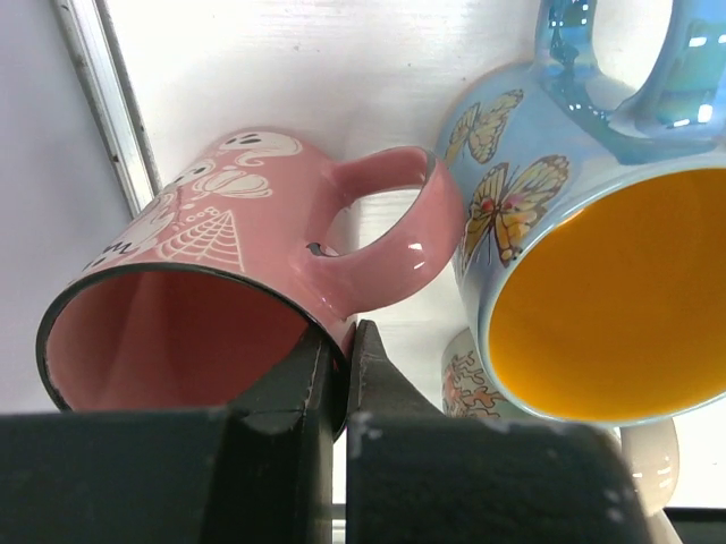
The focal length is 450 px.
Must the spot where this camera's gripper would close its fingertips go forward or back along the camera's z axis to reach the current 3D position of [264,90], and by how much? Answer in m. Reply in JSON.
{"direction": "forward", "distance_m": 0.042}

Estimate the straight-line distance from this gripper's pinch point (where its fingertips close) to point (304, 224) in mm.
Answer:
41

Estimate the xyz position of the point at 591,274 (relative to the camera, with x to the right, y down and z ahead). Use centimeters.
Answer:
(8.4, -0.1, 16.1)

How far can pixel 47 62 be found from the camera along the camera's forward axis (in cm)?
19.6

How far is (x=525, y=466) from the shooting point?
31 mm

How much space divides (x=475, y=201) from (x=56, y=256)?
7.69 inches

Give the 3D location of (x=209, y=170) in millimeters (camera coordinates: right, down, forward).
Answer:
(-49, -35, 145)

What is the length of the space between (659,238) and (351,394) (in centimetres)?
12.3

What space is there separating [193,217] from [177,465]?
9.5 centimetres

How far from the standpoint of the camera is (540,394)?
137 mm

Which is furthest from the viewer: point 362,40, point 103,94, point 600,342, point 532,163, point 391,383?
point 103,94

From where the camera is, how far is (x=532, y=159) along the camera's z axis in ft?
0.389

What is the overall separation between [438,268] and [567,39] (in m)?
0.107

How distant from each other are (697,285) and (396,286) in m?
0.100

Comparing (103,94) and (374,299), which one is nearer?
(374,299)

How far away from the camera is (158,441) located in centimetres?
3.2

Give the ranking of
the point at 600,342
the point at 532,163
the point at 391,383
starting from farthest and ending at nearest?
the point at 600,342
the point at 532,163
the point at 391,383

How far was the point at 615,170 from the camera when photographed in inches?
3.73

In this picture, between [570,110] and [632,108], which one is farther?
[570,110]

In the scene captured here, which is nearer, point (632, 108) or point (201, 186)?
point (632, 108)

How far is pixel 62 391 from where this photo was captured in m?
0.119

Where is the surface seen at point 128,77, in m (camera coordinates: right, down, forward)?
(-0.100, -0.086, 0.191)

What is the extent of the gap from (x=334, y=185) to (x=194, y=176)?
46 millimetres

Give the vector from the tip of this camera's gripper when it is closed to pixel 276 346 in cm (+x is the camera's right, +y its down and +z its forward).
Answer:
(-2.5, 0.7, 0.9)

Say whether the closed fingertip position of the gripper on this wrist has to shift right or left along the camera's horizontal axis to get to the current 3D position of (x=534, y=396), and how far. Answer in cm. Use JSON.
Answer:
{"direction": "right", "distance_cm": 5.8}

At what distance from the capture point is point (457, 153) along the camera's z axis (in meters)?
0.164

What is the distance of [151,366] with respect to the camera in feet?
0.478
